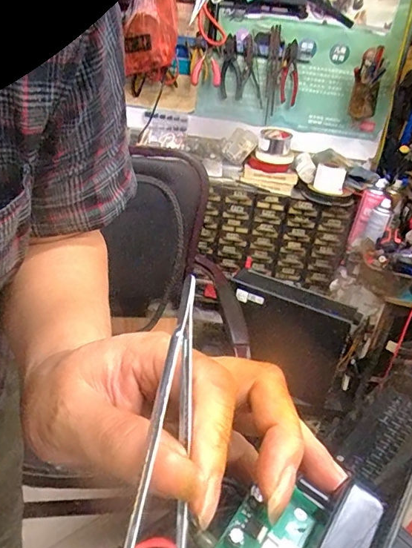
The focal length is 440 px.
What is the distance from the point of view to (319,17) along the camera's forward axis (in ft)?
3.822

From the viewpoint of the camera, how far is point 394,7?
1.192 m

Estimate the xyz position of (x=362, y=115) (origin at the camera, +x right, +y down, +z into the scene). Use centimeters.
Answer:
(43.4, -44.1, 121.6)

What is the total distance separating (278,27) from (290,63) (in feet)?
0.322

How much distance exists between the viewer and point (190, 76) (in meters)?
1.239

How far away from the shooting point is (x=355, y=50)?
1167 millimetres

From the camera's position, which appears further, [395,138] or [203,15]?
[395,138]

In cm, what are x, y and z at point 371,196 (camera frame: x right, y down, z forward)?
(43.4, -20.3, 115.7)

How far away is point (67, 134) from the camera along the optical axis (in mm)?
294

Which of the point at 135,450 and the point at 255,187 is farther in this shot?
the point at 255,187

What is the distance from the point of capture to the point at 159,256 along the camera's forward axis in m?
1.157

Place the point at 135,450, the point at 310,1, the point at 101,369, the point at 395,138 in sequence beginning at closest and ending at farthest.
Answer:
the point at 135,450
the point at 101,369
the point at 310,1
the point at 395,138

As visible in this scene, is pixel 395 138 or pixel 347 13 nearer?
pixel 347 13

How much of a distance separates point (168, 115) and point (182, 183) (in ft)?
0.898

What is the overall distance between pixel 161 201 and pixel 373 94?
0.651 metres

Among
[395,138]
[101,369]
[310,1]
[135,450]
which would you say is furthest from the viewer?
[395,138]

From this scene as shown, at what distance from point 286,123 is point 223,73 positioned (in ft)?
0.753

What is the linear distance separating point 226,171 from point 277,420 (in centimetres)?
113.8

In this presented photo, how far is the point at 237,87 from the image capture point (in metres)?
1.248

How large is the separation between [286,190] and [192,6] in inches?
21.84

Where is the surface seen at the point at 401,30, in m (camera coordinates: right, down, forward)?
(0.526, -0.659, 1.179)

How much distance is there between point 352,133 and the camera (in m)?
1.254

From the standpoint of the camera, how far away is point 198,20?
116.6 centimetres
